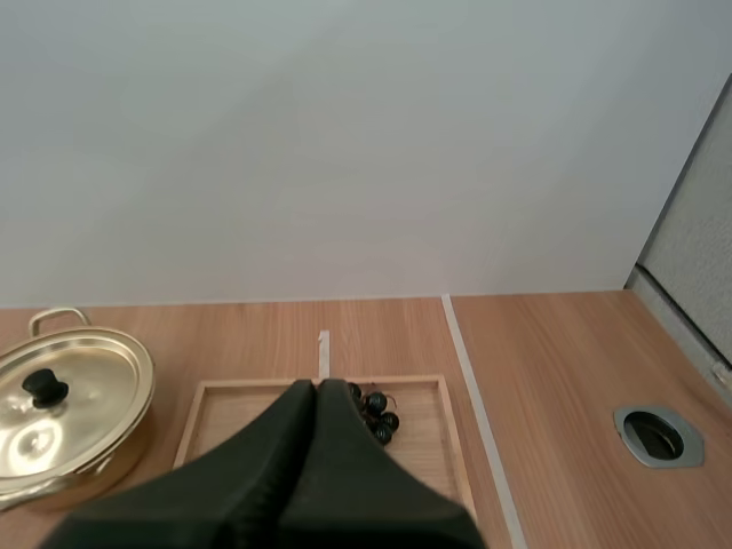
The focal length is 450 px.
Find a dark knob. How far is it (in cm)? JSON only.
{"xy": [41, 383], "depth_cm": 39.4}
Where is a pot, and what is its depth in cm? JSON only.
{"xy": [77, 386], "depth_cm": 43.1}
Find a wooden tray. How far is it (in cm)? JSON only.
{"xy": [426, 445], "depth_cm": 46.3}
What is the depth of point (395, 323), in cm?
63.7
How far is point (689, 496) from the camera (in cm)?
42.4
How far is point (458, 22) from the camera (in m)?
0.41
